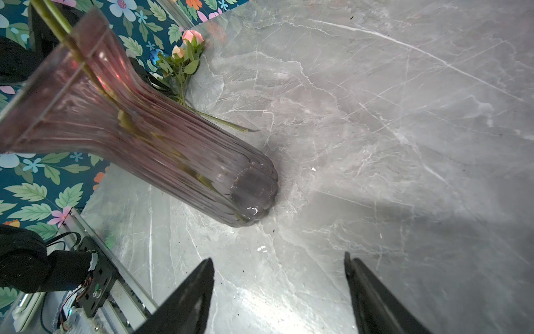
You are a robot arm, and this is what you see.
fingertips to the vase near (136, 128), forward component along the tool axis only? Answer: Moving straight along its axis, the tool tip reaches the level of the vase near (136, 128) after 2 inches.
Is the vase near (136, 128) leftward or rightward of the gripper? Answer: To line up with the vase near (136, 128), the gripper must shift left.
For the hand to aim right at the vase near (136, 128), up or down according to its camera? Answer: In the wrist camera image, pointing straight at the vase near (136, 128) requires the gripper to move up.
